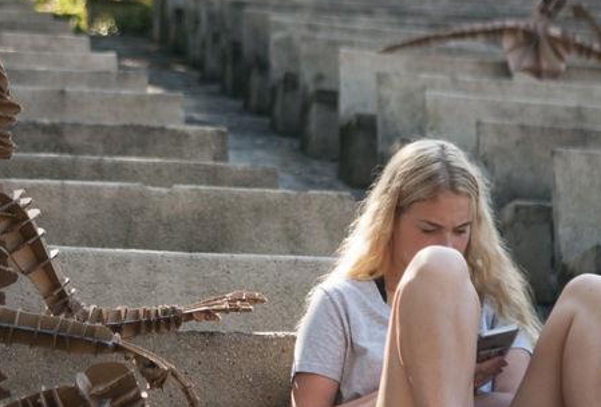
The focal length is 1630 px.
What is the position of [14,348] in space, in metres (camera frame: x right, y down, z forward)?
(-0.63, 0.32, 3.57)

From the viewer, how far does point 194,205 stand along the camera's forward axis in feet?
16.4

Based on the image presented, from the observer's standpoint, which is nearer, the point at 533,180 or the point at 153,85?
the point at 533,180

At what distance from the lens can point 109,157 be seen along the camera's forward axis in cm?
565

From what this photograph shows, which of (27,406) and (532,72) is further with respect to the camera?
(532,72)

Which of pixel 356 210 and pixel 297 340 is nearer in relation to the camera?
pixel 297 340

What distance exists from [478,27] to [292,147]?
106cm

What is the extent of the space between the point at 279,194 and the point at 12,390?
1.65 m

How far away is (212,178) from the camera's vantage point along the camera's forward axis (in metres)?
5.59

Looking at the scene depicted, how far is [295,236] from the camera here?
513 cm

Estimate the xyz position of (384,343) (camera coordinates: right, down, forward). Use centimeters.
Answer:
(19, 31, 367)

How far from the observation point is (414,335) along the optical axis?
3.25 m

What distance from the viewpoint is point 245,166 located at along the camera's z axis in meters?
5.67

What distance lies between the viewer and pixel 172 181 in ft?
18.3

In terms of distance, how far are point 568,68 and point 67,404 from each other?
237 inches

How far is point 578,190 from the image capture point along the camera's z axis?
5.34m

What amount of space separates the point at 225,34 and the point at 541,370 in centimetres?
716

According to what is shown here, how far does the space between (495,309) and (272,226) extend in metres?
1.40

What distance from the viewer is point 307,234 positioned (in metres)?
5.14

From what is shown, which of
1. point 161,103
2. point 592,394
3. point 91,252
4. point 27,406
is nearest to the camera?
point 27,406

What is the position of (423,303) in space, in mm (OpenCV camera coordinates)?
(247, 200, 3278)

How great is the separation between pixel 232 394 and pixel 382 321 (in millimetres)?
377

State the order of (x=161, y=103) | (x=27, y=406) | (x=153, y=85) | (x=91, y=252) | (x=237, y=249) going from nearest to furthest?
(x=27, y=406) < (x=91, y=252) < (x=237, y=249) < (x=161, y=103) < (x=153, y=85)
